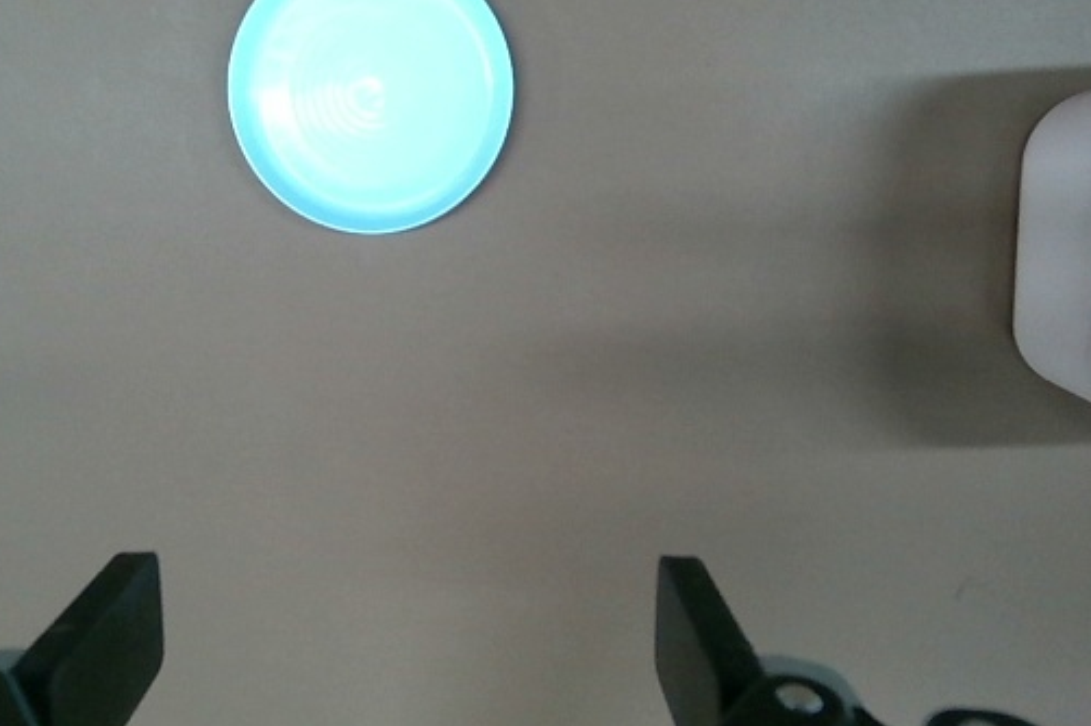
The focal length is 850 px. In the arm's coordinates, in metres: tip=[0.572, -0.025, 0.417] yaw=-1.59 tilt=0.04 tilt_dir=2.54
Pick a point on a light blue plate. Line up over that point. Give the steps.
Light blue plate: at (372, 88)
Where the gripper would land: (458, 304)
Gap right in the picture ~ -0.054 m
Gap up in the picture ~ 0.146 m
Picture right, in the arm's axes = (cos(yaw), sin(yaw)) = (cos(-1.59), sin(-1.59)) = (-0.019, -1.000)
Picture up, in the arm's axes = (-sin(yaw), cos(yaw)) = (1.000, -0.019)
Move = gap right * picture right + gap up * picture up = -0.054 * (-0.019, -1.000) + 0.146 * (1.000, -0.019) = (0.147, 0.051) m
New position = tip + move = (0.572, -0.025) + (0.147, 0.051) = (0.719, 0.026) m
Distance to move = sqrt(0.147**2 + 0.051**2) = 0.156 m
Lined up before the move (within 0.02 m)? 0.156 >= 0.02, so no
